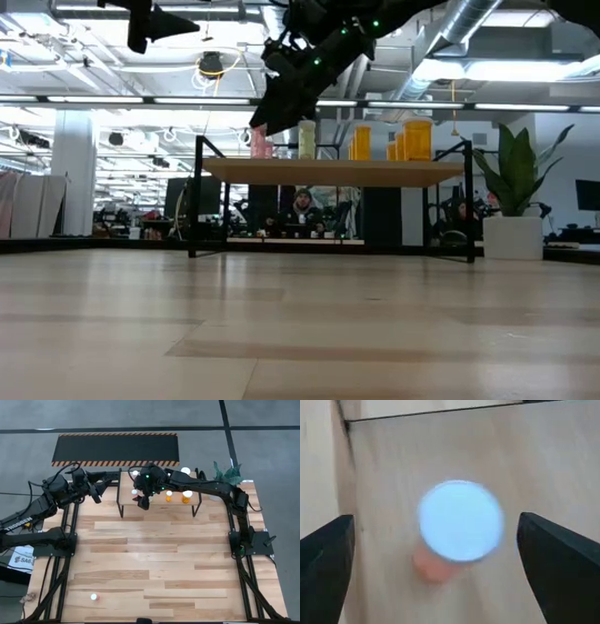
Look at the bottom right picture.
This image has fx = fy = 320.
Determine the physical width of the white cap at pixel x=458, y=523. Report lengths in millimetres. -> 26 mm or so.
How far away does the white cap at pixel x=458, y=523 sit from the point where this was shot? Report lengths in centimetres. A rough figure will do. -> Approximately 10 cm.
